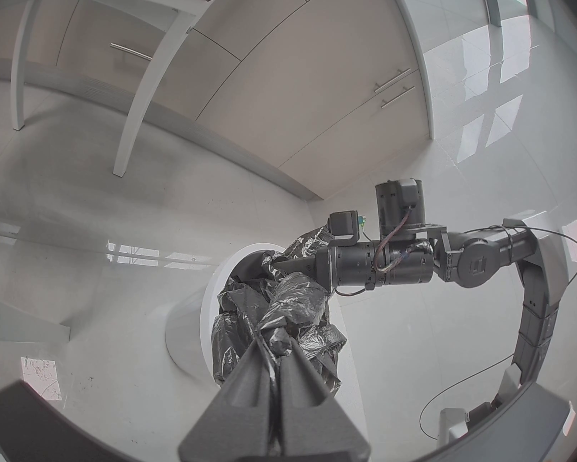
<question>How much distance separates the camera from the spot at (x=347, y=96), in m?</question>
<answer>0.528 m</answer>
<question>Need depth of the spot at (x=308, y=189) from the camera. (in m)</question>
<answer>1.051 m</answer>
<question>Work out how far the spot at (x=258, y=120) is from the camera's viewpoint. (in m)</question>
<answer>0.547 m</answer>
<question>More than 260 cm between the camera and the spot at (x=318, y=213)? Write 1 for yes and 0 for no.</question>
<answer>0</answer>
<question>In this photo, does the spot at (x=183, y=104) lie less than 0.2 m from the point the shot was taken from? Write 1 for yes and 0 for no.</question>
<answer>0</answer>
